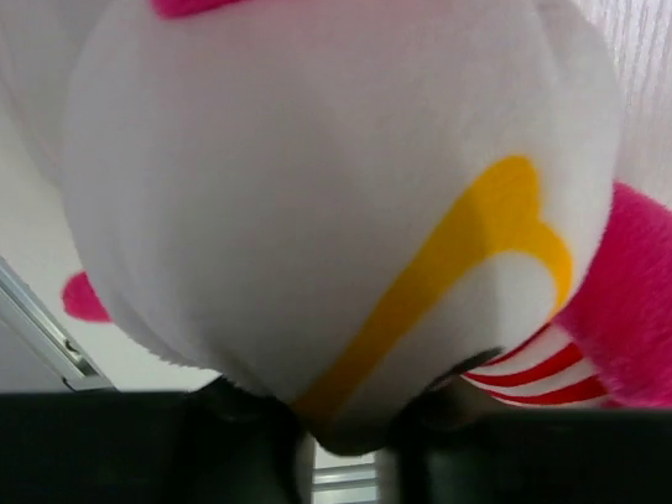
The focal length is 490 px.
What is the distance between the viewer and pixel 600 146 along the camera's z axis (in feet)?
0.234

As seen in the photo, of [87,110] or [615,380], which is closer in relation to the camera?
[87,110]

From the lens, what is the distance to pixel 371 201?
6.3 cm

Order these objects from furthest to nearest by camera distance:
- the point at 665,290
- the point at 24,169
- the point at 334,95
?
the point at 24,169, the point at 665,290, the point at 334,95

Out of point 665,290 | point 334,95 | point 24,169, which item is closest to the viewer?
point 334,95

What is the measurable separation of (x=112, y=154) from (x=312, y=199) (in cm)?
3.0

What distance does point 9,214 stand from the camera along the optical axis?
0.509 ft

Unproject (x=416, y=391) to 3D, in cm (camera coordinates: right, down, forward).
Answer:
(1.2, 2.1, 7.2)

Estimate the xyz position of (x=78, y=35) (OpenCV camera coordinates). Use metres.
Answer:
(-0.063, -0.053, 0.118)

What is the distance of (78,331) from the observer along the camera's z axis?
19.4 centimetres

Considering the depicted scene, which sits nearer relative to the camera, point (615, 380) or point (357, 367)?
point (357, 367)

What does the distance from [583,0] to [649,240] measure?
0.062 metres

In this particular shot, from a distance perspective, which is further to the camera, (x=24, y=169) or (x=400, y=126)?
(x=24, y=169)

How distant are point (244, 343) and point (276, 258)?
0.049 feet

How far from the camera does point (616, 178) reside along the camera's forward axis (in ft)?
0.477

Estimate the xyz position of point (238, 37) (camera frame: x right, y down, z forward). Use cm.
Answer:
(-1.2, -2.7, 6.1)

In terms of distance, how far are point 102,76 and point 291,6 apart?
0.030m

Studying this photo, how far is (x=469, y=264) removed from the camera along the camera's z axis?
6.8 cm

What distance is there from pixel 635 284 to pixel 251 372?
72 millimetres

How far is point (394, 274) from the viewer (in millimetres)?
67

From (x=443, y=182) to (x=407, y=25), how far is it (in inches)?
0.82

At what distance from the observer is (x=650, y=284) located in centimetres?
8.9

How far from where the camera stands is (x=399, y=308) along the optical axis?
0.069 meters
